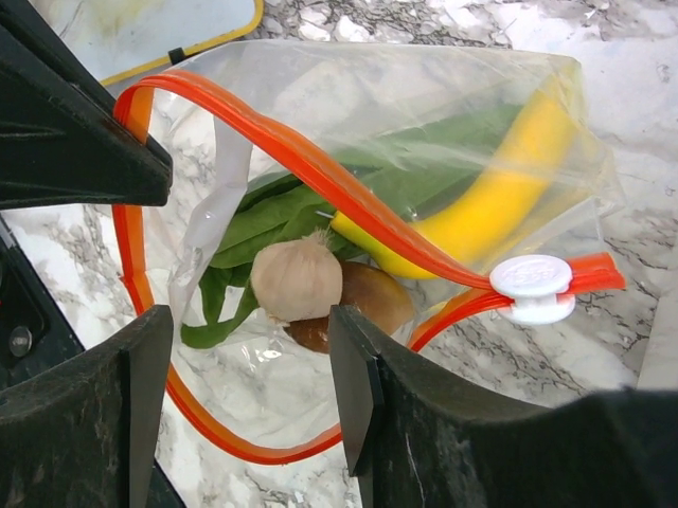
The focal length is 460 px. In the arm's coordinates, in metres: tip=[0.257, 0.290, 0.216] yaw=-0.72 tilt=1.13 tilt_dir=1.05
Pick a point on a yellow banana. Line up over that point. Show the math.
Yellow banana: at (466, 228)
Spot straight below the gripper: (369, 337)
Gap right in the picture ~ 0.071 m
Gap up in the picture ~ 0.061 m
Picture right, in the arm's axes = (cos(yaw), sin(yaw)) = (cos(-0.72), sin(-0.72)) = (0.752, -0.659)
Picture up, in the arm's axes = (-sin(yaw), cos(yaw)) = (0.659, 0.752)
Move = gap right * picture right + gap up * picture up = 0.071 * (0.752, -0.659) + 0.061 * (0.659, 0.752) = (0.094, -0.001) m
New position = tip + move = (0.257, 0.290) + (0.094, -0.001) = (0.351, 0.289) m
Length of the move = sqrt(0.094**2 + (-0.001)**2) = 0.094 m
Lined up before moving (within 0.02 m)? 0.094 >= 0.02, so no
